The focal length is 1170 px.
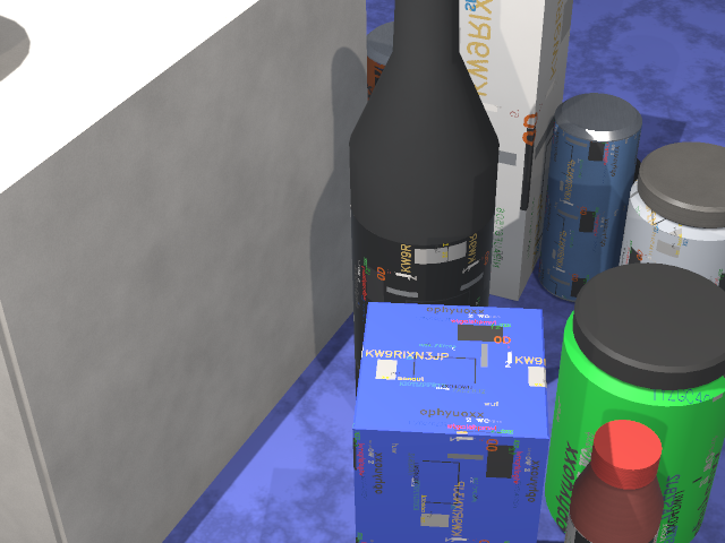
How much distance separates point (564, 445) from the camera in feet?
1.947

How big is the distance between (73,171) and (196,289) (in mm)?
129

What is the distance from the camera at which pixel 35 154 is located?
456 millimetres

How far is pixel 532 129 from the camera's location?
69.5 cm

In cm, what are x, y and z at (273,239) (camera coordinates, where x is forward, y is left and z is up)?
(64.3, 4.9, 1.8)

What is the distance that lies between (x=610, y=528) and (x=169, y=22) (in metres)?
0.307

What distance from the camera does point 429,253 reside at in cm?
58.9

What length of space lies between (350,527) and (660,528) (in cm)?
16.4

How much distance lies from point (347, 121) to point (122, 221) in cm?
20.7

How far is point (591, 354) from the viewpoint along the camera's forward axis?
54.8cm

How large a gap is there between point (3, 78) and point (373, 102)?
0.567 feet

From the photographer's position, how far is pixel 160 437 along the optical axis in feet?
1.954

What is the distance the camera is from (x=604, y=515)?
1.730 feet

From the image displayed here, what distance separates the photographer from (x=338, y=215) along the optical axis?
2.327 feet

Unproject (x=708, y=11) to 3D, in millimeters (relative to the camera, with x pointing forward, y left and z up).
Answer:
(1102, -326, 245)

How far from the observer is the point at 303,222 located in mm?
669

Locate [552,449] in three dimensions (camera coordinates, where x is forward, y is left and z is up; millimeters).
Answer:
(616, -100, -94)
